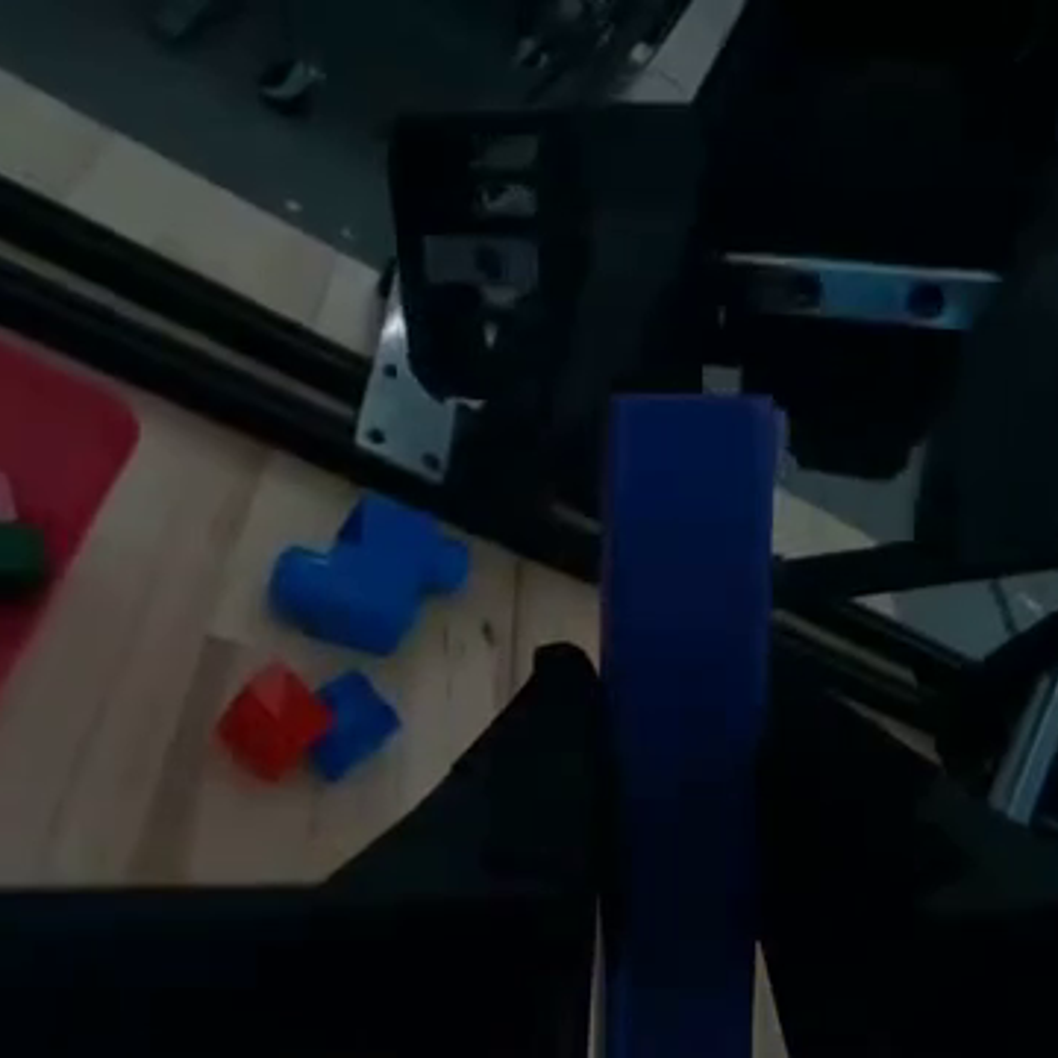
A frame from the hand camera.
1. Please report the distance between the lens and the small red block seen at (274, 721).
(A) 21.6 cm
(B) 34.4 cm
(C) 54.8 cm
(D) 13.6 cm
B
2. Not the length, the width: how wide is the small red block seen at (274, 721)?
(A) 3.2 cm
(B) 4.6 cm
A
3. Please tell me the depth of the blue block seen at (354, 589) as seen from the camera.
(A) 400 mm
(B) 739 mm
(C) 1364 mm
A
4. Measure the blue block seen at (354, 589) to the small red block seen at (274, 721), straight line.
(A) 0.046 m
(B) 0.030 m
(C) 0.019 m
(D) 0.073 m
D
